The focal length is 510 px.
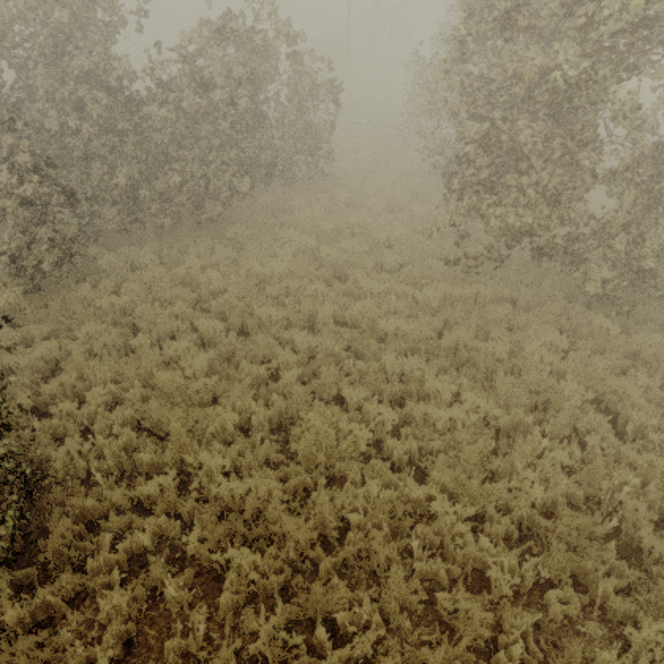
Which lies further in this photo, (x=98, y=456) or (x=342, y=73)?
(x=342, y=73)

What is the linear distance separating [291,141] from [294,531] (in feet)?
46.0

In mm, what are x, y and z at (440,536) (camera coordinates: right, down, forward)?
(1215, 2328, 5608)

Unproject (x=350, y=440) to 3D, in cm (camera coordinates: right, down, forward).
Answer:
(23, 146, 666)

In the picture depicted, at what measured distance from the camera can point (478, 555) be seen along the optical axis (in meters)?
5.38

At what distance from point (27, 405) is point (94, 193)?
6.81m

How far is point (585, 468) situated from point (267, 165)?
37.5ft

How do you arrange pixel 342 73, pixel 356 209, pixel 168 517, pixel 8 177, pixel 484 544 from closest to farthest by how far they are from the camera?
1. pixel 484 544
2. pixel 168 517
3. pixel 8 177
4. pixel 356 209
5. pixel 342 73

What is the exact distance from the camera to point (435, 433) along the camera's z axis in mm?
6801

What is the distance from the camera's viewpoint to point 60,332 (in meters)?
9.37

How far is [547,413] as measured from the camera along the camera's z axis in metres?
7.46

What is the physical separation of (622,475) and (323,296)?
6577 millimetres

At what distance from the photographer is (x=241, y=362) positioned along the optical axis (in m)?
8.26

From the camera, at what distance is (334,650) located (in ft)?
15.5

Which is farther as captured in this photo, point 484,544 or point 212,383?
point 212,383

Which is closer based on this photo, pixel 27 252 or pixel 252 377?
pixel 252 377

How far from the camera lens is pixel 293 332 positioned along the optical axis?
914 cm

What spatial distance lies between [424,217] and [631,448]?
361 inches

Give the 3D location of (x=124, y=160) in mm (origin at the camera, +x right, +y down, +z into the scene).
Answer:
(-5048, -4098, 12386)

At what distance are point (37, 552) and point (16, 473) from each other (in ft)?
3.50

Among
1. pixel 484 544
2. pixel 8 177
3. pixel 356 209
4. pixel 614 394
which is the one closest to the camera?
pixel 484 544

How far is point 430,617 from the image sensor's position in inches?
197

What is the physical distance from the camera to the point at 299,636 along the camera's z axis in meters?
4.41
